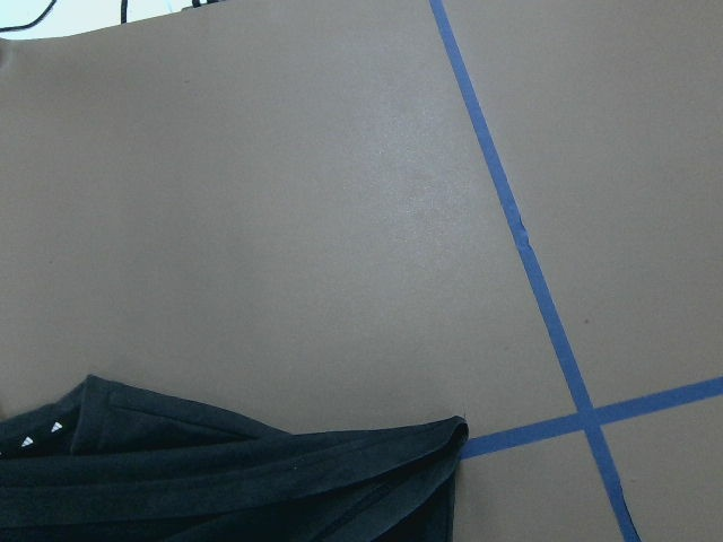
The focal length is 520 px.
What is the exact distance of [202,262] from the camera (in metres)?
0.36

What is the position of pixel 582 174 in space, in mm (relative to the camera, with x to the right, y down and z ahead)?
(155, -67, 369)

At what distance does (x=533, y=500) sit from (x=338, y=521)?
11.1cm

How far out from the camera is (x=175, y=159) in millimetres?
394

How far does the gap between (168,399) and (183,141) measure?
19.4 cm

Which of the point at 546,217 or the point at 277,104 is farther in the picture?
the point at 277,104

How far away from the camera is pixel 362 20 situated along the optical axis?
0.43 metres

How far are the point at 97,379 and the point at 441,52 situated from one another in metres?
0.35

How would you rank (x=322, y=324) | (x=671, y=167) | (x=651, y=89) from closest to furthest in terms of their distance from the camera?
(x=322, y=324) < (x=671, y=167) < (x=651, y=89)

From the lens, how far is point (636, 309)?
33.1cm

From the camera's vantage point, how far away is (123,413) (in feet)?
1.04

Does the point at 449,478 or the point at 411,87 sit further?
the point at 411,87

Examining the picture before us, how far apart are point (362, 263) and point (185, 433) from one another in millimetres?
153

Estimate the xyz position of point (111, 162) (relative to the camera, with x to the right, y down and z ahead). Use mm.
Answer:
(-191, -81, 396)

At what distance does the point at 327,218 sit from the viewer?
369 mm

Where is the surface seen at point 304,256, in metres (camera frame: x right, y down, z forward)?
(-0.040, -0.009, 0.359)

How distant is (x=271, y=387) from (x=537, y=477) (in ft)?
0.54

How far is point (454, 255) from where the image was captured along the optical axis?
1.156 feet

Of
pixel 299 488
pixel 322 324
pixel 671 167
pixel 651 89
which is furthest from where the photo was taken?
pixel 651 89

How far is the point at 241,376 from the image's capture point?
331mm

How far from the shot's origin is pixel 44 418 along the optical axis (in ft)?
1.06

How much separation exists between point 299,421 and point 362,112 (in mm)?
232
